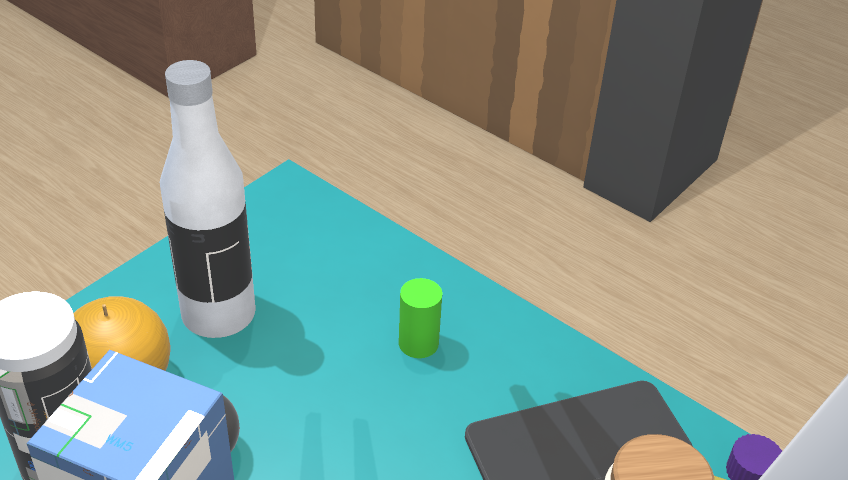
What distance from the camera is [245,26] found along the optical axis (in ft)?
7.918

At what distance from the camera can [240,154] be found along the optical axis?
221.8 centimetres

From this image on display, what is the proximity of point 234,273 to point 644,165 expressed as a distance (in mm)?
1349

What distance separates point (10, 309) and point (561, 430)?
391mm

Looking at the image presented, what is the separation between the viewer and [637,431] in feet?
2.620

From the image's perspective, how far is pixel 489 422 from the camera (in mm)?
799

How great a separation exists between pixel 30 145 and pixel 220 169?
159.7 cm

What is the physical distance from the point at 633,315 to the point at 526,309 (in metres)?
1.065

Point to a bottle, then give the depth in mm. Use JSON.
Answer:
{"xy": [205, 211], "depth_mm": 773}

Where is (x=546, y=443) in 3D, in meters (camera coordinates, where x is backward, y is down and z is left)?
(-0.787, 0.148, -0.089)

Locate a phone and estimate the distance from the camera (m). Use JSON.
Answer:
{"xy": [569, 434], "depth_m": 0.794}

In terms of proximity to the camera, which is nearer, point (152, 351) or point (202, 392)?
point (202, 392)

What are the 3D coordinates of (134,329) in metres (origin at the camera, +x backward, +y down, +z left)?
(-0.772, 0.064, 0.207)

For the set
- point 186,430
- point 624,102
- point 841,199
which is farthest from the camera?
point 841,199

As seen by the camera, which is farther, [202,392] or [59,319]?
[59,319]

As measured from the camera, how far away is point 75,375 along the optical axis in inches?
26.84

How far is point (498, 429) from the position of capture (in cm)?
79.5

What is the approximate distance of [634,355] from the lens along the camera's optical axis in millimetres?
1851

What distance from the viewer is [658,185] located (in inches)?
80.44
